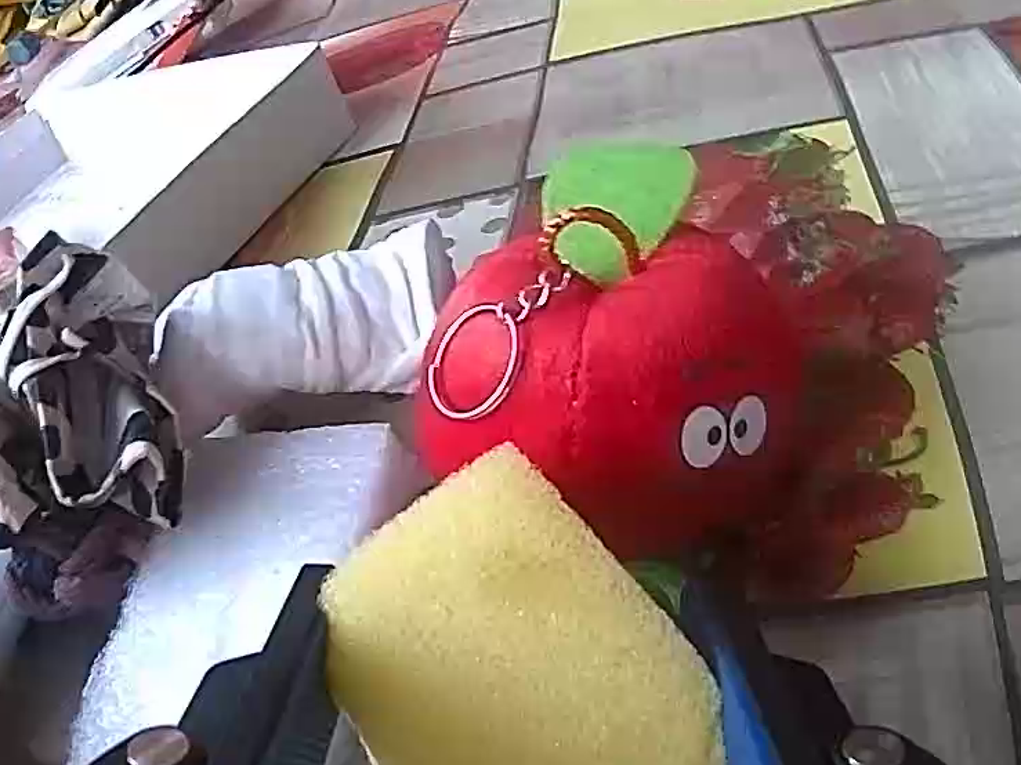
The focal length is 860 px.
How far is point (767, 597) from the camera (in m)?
0.139
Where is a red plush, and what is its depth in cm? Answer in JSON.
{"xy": [651, 399], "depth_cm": 12.5}
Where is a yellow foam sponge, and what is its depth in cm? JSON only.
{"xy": [528, 706], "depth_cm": 9.6}
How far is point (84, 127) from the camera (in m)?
0.416
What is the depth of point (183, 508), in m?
0.173
